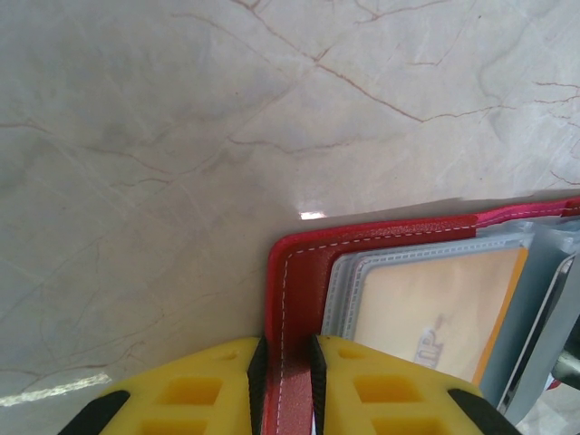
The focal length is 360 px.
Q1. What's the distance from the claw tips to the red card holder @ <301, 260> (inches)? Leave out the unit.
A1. 1.2

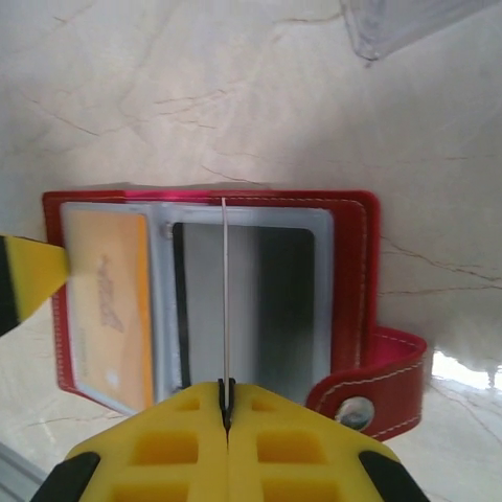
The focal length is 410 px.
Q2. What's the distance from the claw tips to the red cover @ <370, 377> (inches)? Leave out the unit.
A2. 1.4

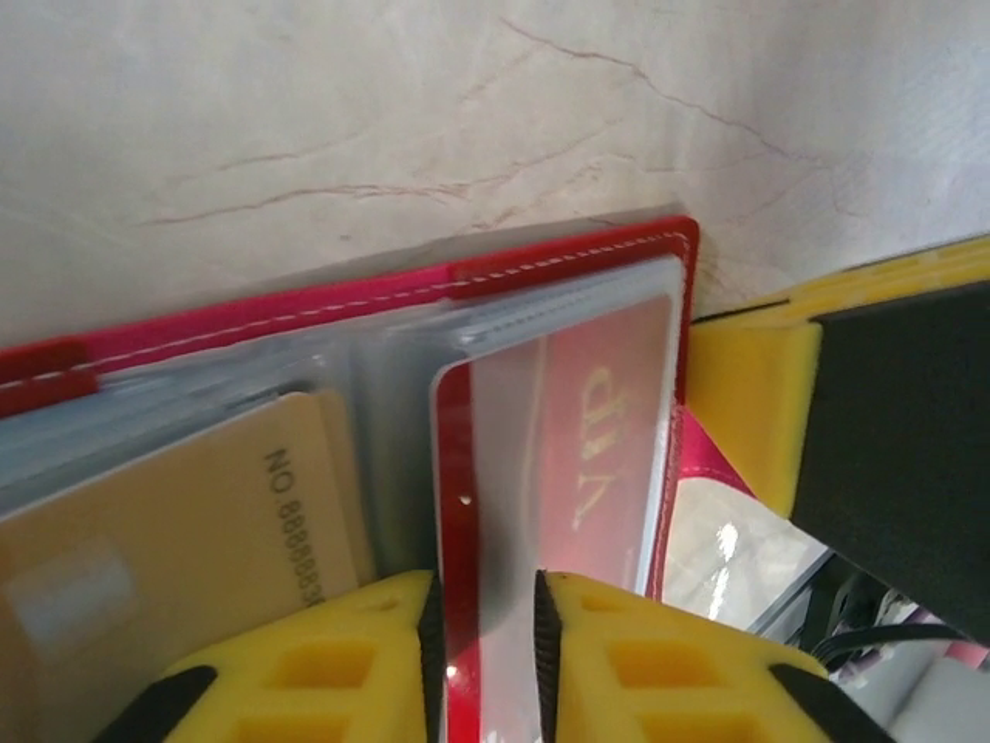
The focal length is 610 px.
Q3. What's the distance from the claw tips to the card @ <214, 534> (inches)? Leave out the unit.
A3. 1.7

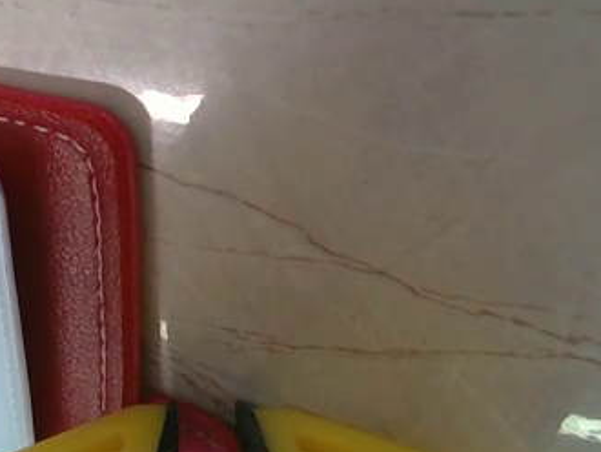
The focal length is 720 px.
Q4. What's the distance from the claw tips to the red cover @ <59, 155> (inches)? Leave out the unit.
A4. 1.7

